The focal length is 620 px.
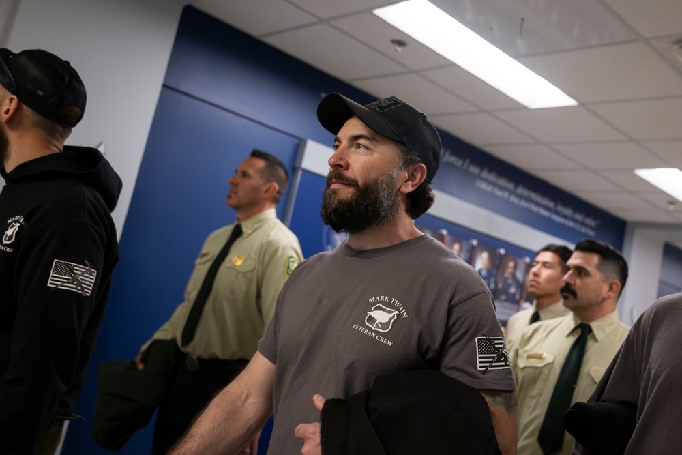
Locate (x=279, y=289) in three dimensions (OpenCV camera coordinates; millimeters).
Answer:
(-292, 294, 2922)

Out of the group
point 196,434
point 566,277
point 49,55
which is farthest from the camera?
point 566,277

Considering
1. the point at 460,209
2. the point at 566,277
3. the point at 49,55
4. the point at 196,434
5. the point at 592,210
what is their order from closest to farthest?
the point at 196,434, the point at 49,55, the point at 566,277, the point at 460,209, the point at 592,210

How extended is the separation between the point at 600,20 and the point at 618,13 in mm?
104

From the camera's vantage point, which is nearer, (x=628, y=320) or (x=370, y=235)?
(x=370, y=235)

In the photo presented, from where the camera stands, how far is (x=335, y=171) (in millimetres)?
1577

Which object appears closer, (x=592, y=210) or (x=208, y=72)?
(x=208, y=72)

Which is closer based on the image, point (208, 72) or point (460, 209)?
point (208, 72)

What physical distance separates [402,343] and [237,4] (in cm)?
300

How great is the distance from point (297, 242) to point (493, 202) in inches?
138

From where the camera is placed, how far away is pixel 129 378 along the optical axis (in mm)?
2777

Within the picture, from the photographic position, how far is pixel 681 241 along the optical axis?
27.5 feet

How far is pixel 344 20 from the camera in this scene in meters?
3.67

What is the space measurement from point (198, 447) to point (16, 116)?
114cm

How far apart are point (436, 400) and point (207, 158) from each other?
324cm

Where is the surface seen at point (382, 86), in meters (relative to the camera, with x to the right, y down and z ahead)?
(0.32, -1.09, 4.75)

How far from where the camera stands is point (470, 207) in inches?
232

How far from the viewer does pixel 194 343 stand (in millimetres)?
2943

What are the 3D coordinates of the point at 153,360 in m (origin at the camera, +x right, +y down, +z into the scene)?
(-0.89, 0.63, 2.93)

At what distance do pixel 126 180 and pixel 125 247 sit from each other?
0.42 m

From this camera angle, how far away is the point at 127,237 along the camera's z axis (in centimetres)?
374

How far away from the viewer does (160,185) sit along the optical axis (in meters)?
3.88

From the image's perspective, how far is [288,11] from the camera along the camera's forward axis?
3.71 metres
